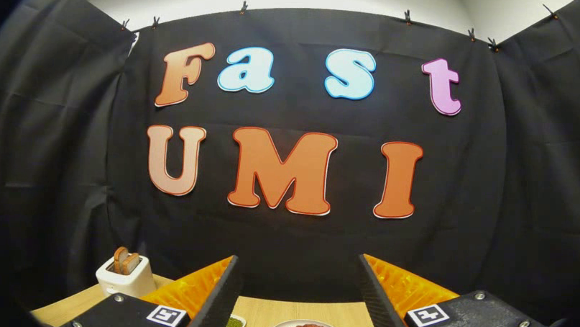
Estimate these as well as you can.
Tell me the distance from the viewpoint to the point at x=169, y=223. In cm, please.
approximately 86.3 centimeters
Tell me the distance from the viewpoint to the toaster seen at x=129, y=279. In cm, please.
approximately 42.9 centimeters
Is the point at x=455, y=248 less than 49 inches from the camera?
yes
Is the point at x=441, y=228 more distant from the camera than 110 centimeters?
no
